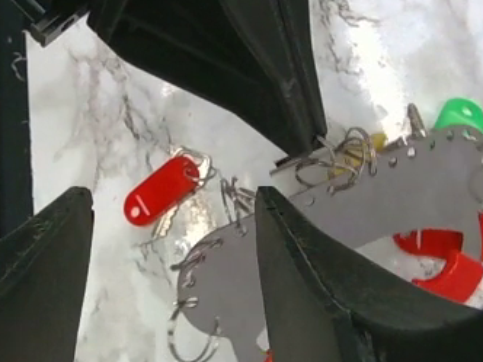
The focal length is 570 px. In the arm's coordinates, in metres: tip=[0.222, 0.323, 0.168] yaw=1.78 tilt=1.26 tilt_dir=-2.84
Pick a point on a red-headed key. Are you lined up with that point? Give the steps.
Red-headed key: pixel (164, 188)
Going straight down, the gripper lands at: (239, 249)
Error right in the image: about -0.056 m
Error up in the image: about 0.047 m
Image right, in the arm's axes = (cos(yaw), sin(yaw)) = (cos(1.78), sin(1.78)) = (-0.208, 0.978)
Image up, in the arm's axes = (-sin(yaw), cos(yaw)) = (-0.978, -0.208)
Move = error right * image right + error up * image up = -0.056 * (-0.208, 0.978) + 0.047 * (-0.978, -0.208) = (-0.034, -0.065) m
Goal = tip + move = (0.222, 0.323) + (-0.034, -0.065) = (0.188, 0.258) m
Distance to move = sqrt((-0.034)^2 + (-0.065)^2) = 0.073 m
Lined up (within 0.02 m)? 0.073 >= 0.02, so no
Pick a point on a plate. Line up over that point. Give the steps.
Plate: pixel (380, 211)
Going straight down, the gripper lands at: (239, 249)
Error right in the image: about 0.054 m
Error up in the image: about 0.015 m
Image right, in the arm's axes = (cos(yaw), sin(yaw)) = (cos(1.78), sin(1.78)) = (-0.208, 0.978)
Image up, in the arm's axes = (-sin(yaw), cos(yaw)) = (-0.978, -0.208)
Move = error right * image right + error up * image up = 0.054 * (-0.208, 0.978) + 0.015 * (-0.978, -0.208) = (-0.026, 0.050) m
Goal = tip + move = (0.222, 0.323) + (-0.026, 0.050) = (0.196, 0.373) m
Distance to move = sqrt((-0.026)^2 + 0.050^2) = 0.056 m
Lined up before moving (within 0.02 m)? 0.056 >= 0.02, so no
